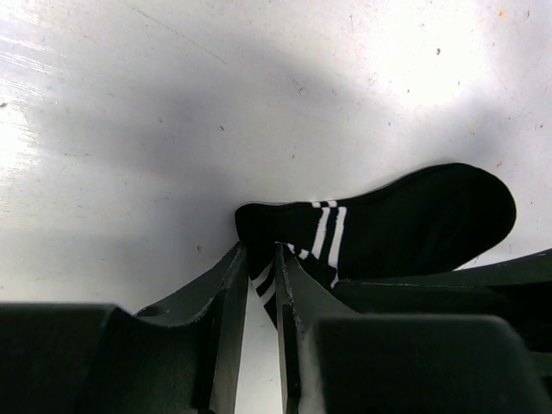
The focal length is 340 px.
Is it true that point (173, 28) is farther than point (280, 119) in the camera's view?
No

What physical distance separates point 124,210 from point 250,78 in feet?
0.218

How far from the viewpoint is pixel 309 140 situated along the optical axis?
14.6 centimetres

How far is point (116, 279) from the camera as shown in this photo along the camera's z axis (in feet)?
0.432

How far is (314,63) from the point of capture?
0.132m

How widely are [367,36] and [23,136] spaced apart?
0.129 metres

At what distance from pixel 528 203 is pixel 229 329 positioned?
27.3 centimetres

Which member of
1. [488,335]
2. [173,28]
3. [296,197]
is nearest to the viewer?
[488,335]

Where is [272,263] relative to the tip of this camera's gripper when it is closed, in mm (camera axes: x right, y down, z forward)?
(5, 8, 14)

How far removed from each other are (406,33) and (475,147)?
93 mm

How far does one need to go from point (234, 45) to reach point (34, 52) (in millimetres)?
59

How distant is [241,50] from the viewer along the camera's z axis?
0.118 meters

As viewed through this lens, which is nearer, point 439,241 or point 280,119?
point 280,119

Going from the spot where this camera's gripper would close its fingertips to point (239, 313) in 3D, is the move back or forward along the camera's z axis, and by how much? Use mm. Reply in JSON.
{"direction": "back", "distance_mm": 40}

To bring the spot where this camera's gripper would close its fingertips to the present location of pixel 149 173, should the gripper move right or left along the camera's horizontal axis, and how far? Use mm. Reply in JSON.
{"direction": "left", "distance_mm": 39}

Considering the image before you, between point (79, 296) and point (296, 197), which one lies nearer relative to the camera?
point (79, 296)

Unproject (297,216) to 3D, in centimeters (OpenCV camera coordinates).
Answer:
(1.0, 0.4, 15.7)

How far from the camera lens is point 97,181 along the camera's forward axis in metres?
0.114

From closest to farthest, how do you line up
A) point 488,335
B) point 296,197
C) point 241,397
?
point 488,335, point 296,197, point 241,397

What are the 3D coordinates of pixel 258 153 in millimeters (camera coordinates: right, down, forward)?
(-7, -23, 137)

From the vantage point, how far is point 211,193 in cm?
13.5

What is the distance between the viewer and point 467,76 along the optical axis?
0.173 metres

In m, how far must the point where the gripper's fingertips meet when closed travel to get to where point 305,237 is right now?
0.026

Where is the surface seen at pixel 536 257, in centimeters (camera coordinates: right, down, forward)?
(10.2, 1.9, 13.0)

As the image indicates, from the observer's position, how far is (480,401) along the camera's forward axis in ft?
0.094

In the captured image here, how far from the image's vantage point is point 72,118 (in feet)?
0.339

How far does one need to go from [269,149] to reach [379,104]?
0.191 feet
